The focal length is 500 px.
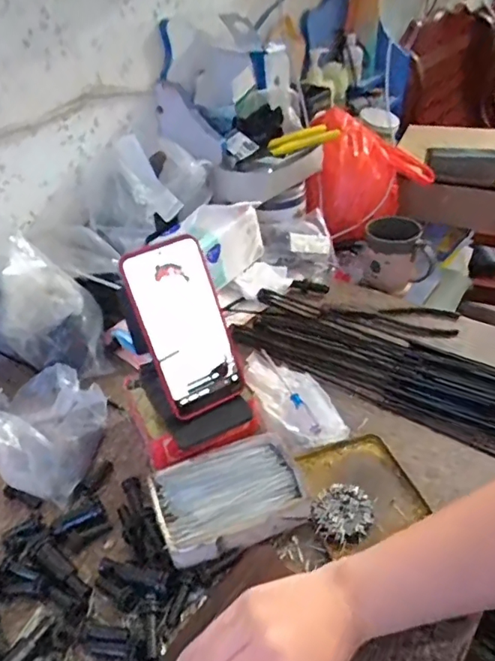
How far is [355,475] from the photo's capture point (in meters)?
0.49

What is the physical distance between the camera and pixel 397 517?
1.477 ft

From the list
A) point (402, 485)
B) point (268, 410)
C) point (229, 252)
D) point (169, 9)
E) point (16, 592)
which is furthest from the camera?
point (169, 9)

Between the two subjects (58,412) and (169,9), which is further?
(169,9)

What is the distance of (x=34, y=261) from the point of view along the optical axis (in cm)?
55.8

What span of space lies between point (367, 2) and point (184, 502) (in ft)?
3.56

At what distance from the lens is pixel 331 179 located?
2.929 feet

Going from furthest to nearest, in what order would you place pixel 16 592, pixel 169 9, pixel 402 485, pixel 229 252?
pixel 169 9 > pixel 229 252 > pixel 402 485 > pixel 16 592

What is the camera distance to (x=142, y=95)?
31.41 inches

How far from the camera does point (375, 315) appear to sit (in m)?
0.68

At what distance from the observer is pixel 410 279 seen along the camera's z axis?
31.06 inches

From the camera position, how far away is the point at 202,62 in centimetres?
81.2

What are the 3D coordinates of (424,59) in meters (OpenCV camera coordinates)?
(0.456, -0.698, 1.292)

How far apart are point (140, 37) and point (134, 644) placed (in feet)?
2.57

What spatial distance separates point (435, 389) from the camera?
550 mm

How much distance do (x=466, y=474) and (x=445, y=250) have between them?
0.75 meters

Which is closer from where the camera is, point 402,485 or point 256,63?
point 402,485

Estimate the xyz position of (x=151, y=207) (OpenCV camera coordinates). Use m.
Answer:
(-0.135, -0.173, 0.706)

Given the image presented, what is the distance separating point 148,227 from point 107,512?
37.6cm

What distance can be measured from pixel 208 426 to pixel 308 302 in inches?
11.77

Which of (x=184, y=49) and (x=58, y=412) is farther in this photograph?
(x=184, y=49)

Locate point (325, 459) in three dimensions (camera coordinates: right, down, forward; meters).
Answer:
(0.078, 0.130, 0.505)

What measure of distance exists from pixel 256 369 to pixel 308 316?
6.73 inches
